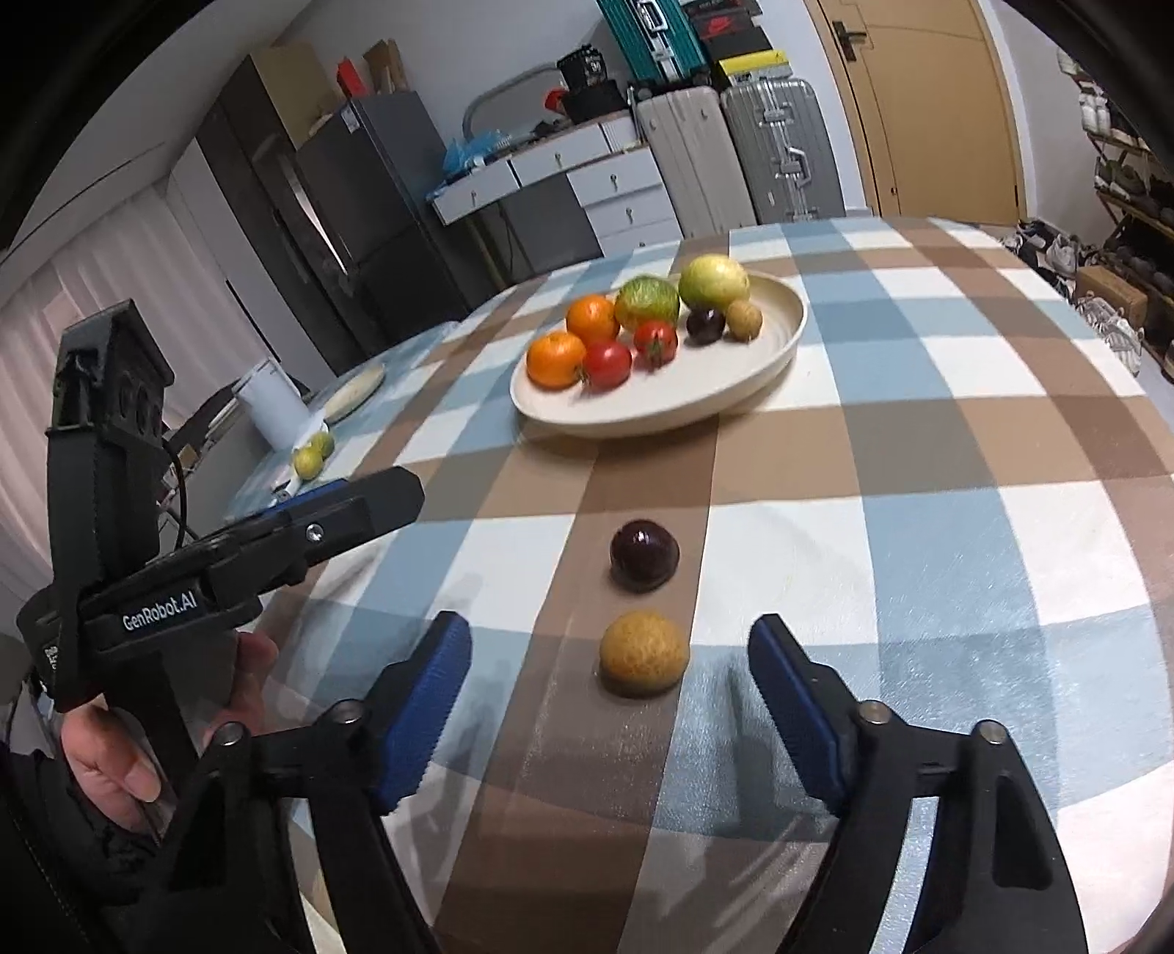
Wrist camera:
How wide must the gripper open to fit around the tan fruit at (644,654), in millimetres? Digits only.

28

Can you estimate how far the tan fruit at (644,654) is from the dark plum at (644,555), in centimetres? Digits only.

4.3

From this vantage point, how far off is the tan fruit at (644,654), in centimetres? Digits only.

12.9

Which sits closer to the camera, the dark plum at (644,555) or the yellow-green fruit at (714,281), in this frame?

dark plum

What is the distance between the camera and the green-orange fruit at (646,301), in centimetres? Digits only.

28.0

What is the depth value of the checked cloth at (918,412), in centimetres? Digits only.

17.9

